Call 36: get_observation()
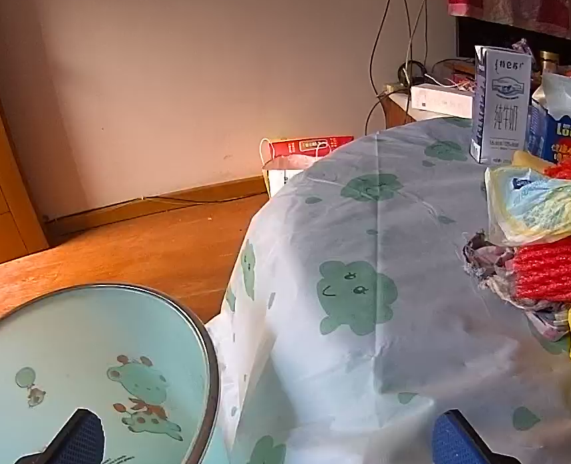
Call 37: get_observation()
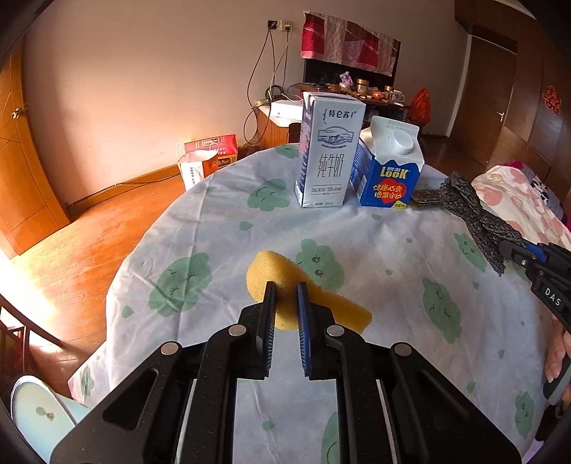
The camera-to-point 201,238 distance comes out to 0.2m.
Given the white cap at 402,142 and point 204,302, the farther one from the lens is the white cap at 402,142.
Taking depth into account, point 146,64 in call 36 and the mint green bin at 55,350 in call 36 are 1.5m apart.
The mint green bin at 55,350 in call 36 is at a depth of 0.3m.
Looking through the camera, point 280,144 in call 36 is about 1.6m away.
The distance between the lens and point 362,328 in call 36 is 0.2m.
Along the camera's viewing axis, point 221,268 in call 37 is 0.2m out.
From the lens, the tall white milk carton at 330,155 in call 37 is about 0.2m away.
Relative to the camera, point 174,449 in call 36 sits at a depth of 0.4m.
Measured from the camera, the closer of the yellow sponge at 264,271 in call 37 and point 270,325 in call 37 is point 270,325 in call 37.
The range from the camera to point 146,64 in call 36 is 1.5m.
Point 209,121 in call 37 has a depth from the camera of 1.3m.
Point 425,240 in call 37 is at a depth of 0.2m.
